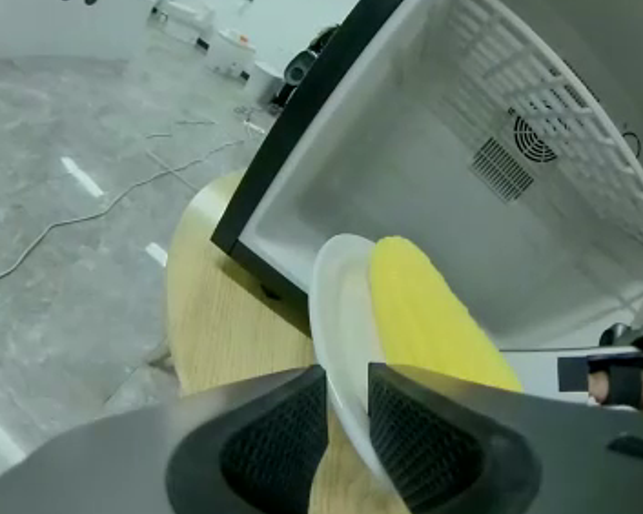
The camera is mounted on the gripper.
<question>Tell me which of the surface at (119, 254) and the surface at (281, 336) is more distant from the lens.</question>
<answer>The surface at (119, 254) is deeper.</answer>
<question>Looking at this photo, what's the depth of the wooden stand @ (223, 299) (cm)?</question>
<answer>Maybe 29.3 cm.</answer>
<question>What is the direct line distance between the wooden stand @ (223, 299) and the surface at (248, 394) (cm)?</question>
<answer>I get 23.4 cm.</answer>
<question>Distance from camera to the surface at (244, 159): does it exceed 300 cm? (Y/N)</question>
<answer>N</answer>
